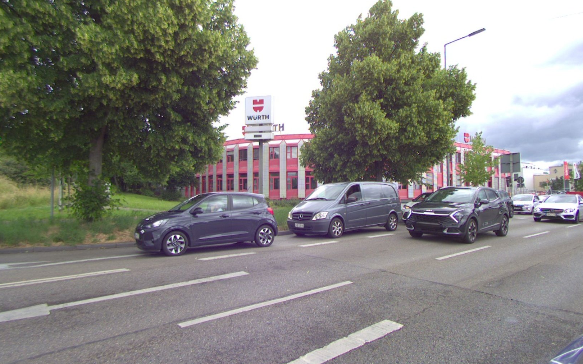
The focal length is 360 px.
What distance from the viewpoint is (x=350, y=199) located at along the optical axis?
39.3ft

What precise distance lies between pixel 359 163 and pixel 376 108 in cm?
397

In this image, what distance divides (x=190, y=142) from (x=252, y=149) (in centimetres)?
3027

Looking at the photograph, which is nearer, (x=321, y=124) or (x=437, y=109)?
(x=437, y=109)

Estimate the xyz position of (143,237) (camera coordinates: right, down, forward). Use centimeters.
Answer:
(-339, 122, 802)

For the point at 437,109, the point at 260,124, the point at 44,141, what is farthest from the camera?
the point at 260,124

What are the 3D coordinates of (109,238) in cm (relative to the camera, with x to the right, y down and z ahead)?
(-538, 162, 1032)

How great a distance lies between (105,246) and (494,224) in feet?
38.7

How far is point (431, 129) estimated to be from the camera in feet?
58.8

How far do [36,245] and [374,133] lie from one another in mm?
13193

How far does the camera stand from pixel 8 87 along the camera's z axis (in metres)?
8.23

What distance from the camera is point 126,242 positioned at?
10.1 metres

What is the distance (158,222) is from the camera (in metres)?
8.14

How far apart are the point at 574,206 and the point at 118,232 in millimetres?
20693

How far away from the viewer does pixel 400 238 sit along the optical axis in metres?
10.9

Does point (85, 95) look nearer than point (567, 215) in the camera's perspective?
Yes

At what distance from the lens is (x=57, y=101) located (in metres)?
9.62

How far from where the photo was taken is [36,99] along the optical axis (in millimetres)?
9007

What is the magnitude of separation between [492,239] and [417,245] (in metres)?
2.95

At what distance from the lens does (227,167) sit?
44.2m

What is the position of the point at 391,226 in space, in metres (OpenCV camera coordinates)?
(3.76, 1.61, 13.56)

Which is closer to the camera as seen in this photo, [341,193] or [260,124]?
[341,193]

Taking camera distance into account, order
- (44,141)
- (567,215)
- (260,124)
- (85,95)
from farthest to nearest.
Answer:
(260,124) → (567,215) → (44,141) → (85,95)
